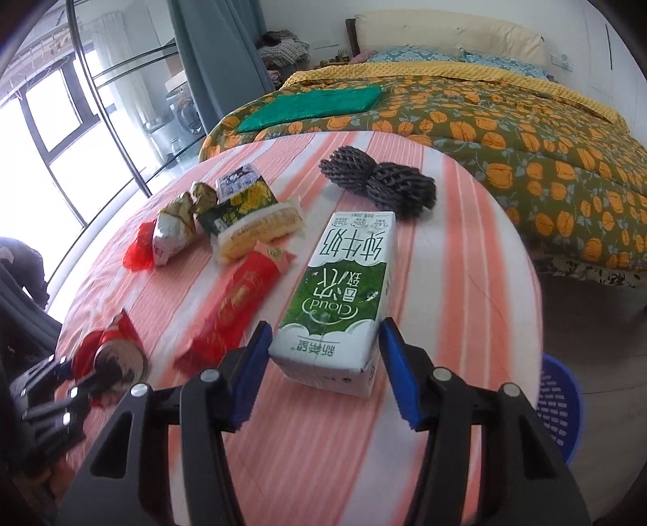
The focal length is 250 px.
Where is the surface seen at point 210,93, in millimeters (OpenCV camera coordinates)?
(-766, -1192, 1270)

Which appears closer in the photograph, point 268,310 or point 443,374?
point 443,374

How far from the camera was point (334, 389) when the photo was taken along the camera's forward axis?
12.5 centimetres

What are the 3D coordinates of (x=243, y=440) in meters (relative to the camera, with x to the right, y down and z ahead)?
(-0.049, 0.108, 0.122)

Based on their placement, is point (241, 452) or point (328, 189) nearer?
point (241, 452)

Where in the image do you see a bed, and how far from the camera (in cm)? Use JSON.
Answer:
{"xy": [506, 117], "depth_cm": 33.8}

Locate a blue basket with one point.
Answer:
[560, 405]

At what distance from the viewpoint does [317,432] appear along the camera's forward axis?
121 millimetres

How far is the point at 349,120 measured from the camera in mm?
424

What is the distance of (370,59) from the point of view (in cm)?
137.6

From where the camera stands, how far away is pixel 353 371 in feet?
0.32

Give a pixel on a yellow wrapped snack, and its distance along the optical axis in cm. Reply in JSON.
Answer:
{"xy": [259, 231], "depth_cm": 22.0}

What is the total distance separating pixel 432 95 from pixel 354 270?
610 mm

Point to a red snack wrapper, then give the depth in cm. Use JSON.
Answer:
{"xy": [235, 312], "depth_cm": 15.7}

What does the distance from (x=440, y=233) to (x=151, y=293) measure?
0.30 meters

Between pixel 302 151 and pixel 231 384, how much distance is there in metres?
0.38

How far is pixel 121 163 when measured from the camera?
6.846 feet

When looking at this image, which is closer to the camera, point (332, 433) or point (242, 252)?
point (332, 433)

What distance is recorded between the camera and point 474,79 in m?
0.64

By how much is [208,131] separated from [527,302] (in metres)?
1.92

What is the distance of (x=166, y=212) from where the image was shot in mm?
232
